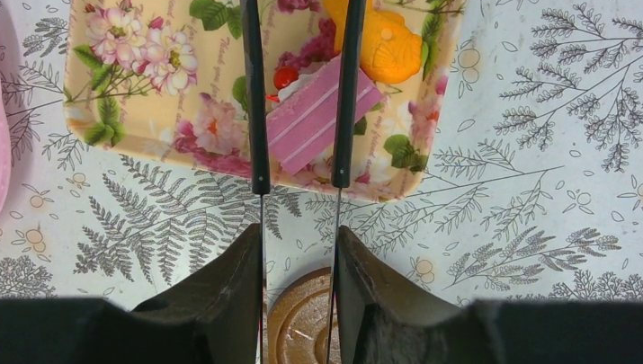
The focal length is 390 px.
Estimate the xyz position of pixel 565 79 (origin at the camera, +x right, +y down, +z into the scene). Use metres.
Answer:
(0.143, -0.060, 0.236)

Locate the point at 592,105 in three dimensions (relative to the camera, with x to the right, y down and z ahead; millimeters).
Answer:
(161, -45, 238)

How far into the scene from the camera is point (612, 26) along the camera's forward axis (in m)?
0.232

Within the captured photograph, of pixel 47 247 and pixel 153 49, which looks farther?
pixel 47 247

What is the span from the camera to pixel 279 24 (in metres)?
0.223

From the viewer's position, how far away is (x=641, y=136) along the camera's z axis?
24.1 cm

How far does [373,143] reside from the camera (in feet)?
0.776

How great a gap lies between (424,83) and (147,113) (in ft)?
0.546

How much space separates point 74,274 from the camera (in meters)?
0.249

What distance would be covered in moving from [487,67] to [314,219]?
13.8cm

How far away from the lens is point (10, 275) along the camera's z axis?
0.249 meters

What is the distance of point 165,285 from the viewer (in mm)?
252

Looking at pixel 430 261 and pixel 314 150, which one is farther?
pixel 430 261

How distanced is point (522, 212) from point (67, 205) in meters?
0.289

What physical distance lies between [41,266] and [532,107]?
32.9cm

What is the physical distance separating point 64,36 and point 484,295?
309 mm

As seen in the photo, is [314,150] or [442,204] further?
[442,204]

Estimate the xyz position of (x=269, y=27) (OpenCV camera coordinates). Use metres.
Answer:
(-0.030, -0.089, 0.223)

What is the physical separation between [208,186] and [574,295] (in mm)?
245

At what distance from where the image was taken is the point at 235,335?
74mm

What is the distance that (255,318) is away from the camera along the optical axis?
104 millimetres
